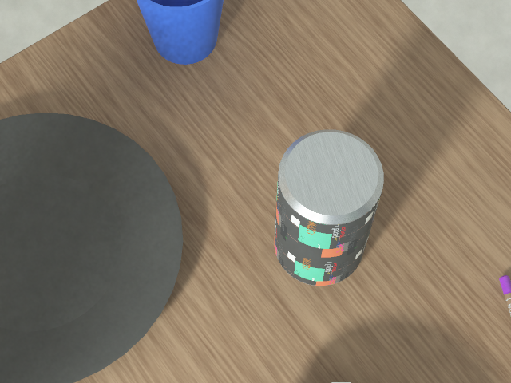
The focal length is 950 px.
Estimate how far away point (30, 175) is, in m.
0.717
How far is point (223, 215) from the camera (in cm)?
70.8
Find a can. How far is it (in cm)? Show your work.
Location: (326, 205)
Endpoints: (276, 204), (376, 210)
Span in the image = √((376 - 276)² + (210 - 204)²) = 100 px
True span ≈ 6.5 cm
Depth = focal length × true span / span in the image = 950 × 6.5 / 100 = 61.8 cm
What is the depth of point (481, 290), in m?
0.684
